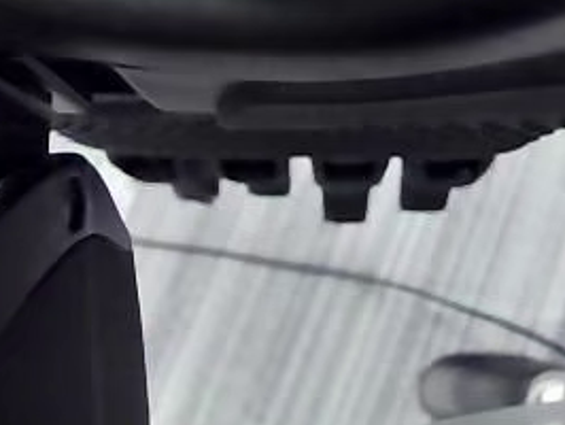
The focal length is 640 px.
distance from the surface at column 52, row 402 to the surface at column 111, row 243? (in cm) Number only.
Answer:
2.1
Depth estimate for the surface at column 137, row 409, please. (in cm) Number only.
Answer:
7.9
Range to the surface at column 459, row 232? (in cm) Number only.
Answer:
59.2
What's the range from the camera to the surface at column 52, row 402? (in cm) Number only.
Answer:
6.1
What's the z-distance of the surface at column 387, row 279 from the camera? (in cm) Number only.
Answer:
58.6
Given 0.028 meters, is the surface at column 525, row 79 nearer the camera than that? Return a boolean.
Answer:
false
